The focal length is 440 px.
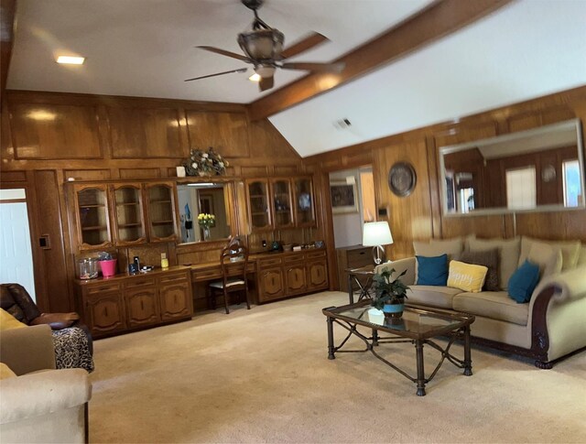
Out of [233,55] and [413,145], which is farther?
[413,145]

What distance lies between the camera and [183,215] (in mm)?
6324

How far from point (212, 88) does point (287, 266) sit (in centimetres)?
283

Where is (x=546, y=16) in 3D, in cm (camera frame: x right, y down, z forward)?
(197, -161, 340)

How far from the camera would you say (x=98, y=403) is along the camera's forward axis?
3.39 m

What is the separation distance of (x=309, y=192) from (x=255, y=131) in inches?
53.1

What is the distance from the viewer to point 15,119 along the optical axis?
5.24 m

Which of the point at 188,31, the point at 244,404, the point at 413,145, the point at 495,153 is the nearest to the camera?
the point at 244,404

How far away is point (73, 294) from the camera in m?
5.45

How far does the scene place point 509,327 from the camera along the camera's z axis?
3629 mm

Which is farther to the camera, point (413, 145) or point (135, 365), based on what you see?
point (413, 145)

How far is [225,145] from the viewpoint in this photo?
22.1 feet

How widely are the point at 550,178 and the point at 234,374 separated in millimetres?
3526

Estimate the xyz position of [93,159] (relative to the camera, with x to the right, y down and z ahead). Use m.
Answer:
(-2.60, -0.81, 5.70)

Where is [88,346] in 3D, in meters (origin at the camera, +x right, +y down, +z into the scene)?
(-1.86, 1.13, 3.96)

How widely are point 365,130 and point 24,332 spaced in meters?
4.65

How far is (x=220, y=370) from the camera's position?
3.90 m

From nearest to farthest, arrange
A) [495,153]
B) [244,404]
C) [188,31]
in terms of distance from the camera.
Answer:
[244,404]
[188,31]
[495,153]

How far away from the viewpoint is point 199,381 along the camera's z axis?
3.68m

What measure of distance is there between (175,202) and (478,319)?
4.10 meters

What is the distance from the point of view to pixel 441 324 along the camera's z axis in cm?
336

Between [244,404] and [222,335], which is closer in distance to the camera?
[244,404]

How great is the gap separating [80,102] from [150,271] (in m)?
2.35
